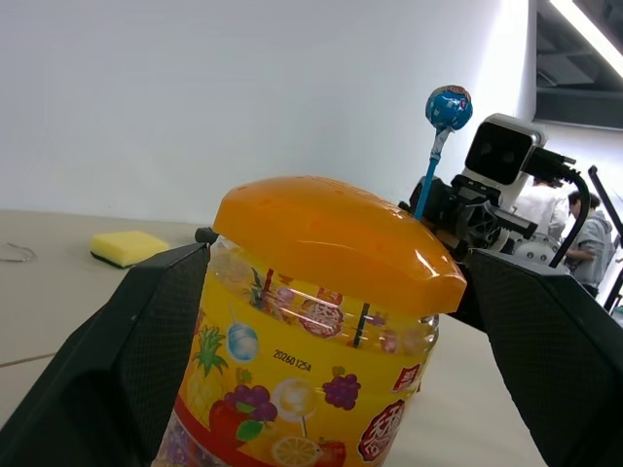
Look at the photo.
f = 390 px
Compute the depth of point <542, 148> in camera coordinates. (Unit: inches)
10.8
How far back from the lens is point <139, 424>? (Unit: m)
0.063
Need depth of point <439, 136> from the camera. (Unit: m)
0.212
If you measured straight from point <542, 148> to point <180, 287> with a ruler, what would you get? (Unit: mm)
283
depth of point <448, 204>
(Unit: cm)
26.0
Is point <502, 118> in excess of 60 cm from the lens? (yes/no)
no
